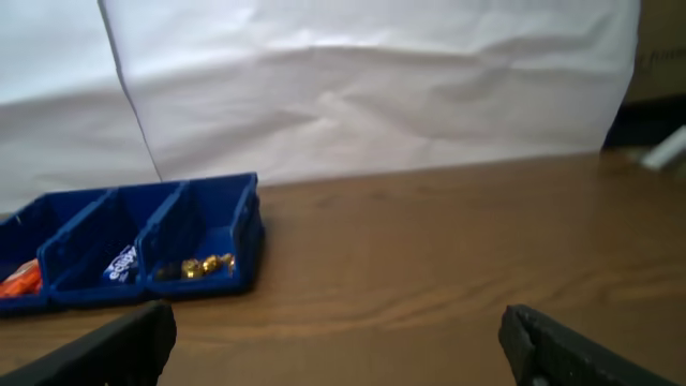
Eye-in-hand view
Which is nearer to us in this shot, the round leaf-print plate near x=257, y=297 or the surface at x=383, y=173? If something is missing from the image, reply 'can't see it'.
can't see it
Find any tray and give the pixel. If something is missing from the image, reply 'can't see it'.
x=203, y=220
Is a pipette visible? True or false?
false
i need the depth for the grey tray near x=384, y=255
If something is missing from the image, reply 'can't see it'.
can't see it
